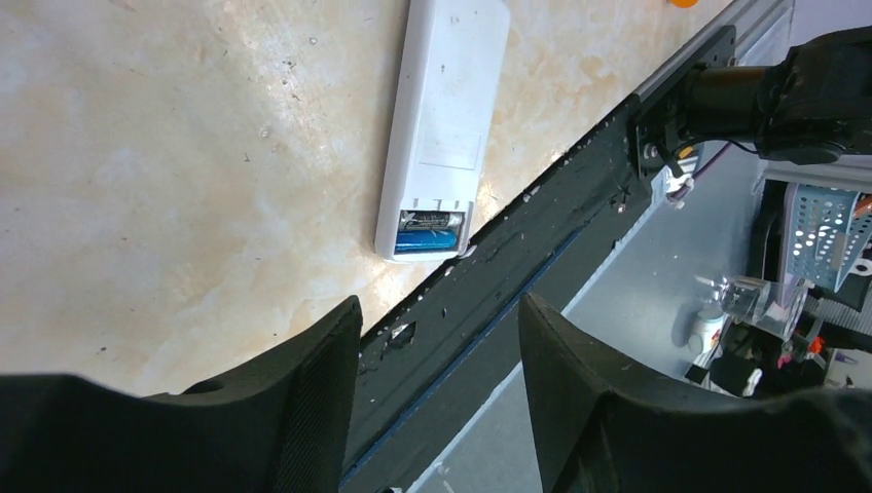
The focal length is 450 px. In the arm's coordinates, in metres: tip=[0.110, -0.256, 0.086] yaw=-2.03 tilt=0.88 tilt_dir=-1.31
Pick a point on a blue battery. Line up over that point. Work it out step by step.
Blue battery: pixel (419, 240)
Spot straight below the gripper: (329, 247)
Gap right in the picture ≈ 0.040 m
Gap up in the picture ≈ -0.002 m
Picture right, in the arm's axes = (cos(yaw), sin(yaw)) = (cos(-2.03), sin(-2.03)) = (-0.443, -0.896)
Picture up, in the arm's axes = (-sin(yaw), cos(yaw)) = (0.896, -0.443)
Move = gap right · picture right + gap up · picture up = 0.040 · (-0.443, -0.896) + (-0.002) · (0.896, -0.443) = (-0.020, -0.035) m
Target = tip + move = (0.110, -0.256) + (-0.020, -0.035) = (0.090, -0.291) m
Length of the move = √((-0.020)² + (-0.035)²) = 0.040 m
Lined up to begin with (within 0.02 m)? 0.040 ≥ 0.02, so no
